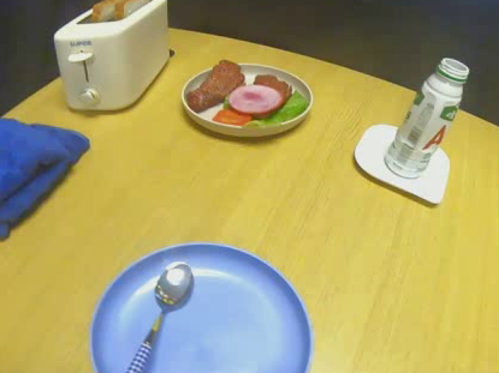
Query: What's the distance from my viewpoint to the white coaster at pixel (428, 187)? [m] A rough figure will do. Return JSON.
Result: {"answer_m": 0.51}
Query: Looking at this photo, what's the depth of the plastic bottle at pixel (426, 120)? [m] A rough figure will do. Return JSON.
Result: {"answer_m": 0.45}
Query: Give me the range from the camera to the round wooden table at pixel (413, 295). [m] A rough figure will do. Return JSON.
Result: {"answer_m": 0.39}
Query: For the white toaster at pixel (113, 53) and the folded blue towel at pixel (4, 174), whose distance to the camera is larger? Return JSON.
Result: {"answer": "white toaster"}
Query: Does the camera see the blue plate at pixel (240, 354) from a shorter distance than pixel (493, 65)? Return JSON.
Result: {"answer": true}
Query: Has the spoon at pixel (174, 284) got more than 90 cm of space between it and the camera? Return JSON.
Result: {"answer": false}
